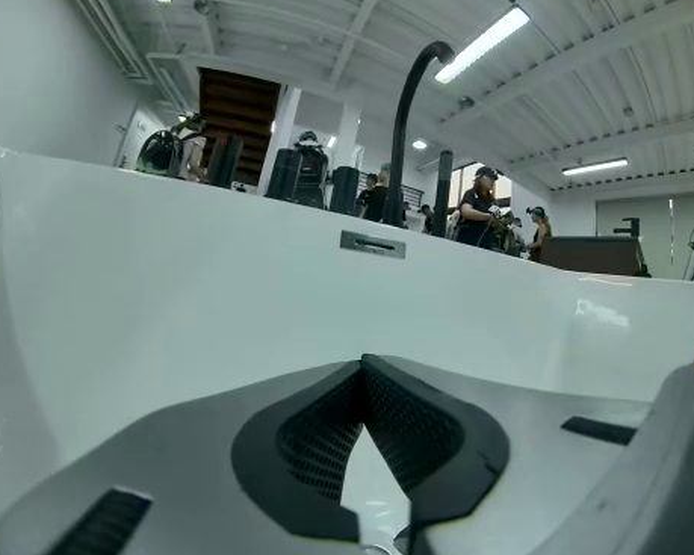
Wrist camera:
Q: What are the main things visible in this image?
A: Gripper, white basin, black faucet, people, ceiling lights
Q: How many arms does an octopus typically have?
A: An octopus typically has eight arms.
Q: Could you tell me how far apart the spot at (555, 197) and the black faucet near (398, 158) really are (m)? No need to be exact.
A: 6.30m
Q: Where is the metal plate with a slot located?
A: On the basin's inner wall, below the faucet
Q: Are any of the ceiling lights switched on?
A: Yes, ceiling lights are switched on.
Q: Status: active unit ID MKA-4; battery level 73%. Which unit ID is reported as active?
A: The active unit ID is MKA-4.
